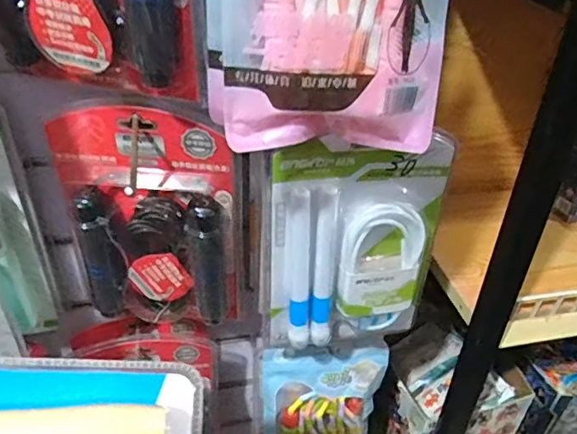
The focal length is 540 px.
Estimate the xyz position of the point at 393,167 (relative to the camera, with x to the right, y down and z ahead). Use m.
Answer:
(0.093, -0.042, 0.479)

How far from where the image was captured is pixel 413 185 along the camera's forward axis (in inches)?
19.36

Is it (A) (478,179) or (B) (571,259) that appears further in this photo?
(A) (478,179)

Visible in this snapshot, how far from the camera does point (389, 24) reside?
34.8 cm

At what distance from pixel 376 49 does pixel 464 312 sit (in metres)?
0.413

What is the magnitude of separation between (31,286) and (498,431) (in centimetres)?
68.0

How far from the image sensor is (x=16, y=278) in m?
0.527

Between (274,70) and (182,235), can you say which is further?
(182,235)

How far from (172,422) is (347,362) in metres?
0.399

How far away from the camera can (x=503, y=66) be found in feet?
2.479

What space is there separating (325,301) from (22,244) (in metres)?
0.288

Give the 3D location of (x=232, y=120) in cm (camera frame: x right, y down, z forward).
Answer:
(-3.5, -6.1, 36.8)

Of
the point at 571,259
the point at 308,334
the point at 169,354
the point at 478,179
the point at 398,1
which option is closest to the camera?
the point at 398,1

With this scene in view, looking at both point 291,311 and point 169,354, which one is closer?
point 291,311

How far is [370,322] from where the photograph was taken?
0.551 m

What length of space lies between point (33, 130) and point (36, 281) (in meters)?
0.146

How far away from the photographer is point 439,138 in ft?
1.547

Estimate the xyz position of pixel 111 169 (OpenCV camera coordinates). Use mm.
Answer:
(-156, -40, 507)

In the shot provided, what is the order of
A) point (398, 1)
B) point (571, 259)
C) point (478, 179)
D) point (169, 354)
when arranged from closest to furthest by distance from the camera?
point (398, 1), point (169, 354), point (571, 259), point (478, 179)

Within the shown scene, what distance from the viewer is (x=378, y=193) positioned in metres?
0.489

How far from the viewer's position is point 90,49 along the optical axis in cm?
41.4

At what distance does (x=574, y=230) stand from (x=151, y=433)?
73.6cm

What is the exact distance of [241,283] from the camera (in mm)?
588
